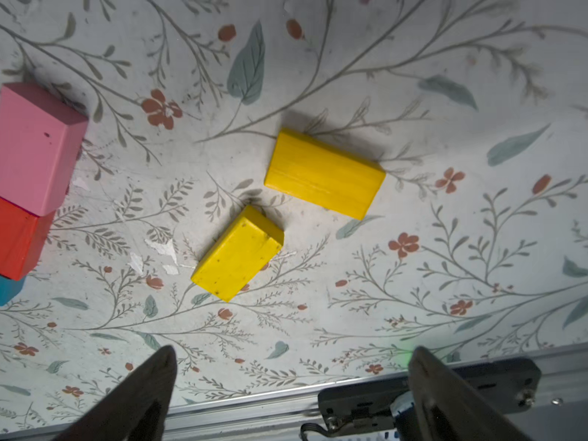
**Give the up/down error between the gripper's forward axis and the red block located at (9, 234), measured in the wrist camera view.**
Up by 0.013m.

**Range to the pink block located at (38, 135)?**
About 0.122m.

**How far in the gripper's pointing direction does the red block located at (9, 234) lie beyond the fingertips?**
About 0.065m.

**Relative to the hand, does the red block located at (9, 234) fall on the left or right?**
Left.

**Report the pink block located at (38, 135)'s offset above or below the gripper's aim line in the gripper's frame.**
Up by 0.067m.

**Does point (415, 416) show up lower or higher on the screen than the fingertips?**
Lower.

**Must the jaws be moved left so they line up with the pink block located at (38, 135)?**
Yes.

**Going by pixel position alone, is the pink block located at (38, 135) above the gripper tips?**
Yes.

